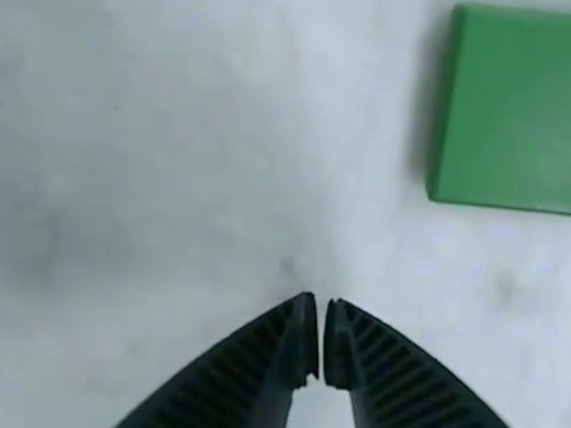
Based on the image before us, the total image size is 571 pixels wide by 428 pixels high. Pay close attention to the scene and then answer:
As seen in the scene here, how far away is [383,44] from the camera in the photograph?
0.107 meters

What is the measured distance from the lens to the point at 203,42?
0.364 feet

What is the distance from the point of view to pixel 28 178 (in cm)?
12.4

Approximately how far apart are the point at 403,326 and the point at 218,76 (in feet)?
0.215

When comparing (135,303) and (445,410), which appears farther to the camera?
(135,303)

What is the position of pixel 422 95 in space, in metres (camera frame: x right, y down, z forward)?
(0.026, -0.023, 0.109)

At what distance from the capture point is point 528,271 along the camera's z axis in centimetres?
11.9

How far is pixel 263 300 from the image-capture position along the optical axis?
128 millimetres

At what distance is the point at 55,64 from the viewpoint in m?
0.115

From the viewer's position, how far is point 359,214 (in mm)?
119

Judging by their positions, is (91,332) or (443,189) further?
(91,332)

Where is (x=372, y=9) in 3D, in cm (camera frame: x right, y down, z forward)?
(1.6, -3.7, 10.5)

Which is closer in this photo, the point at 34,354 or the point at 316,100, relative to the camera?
the point at 316,100

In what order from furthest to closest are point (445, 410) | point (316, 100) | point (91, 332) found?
point (91, 332) > point (316, 100) > point (445, 410)

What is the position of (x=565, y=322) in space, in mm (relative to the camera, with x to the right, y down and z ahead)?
(62, 24, 122)

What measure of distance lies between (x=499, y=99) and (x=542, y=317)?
0.053m

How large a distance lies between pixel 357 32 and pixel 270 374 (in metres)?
0.064

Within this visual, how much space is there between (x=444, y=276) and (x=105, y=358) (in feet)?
0.259

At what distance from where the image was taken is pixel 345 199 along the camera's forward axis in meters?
0.118

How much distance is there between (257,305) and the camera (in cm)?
12.8

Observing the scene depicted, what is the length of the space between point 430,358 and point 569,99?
2.04 inches

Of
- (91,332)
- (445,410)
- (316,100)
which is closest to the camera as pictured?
(445,410)

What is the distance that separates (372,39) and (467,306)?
60 mm
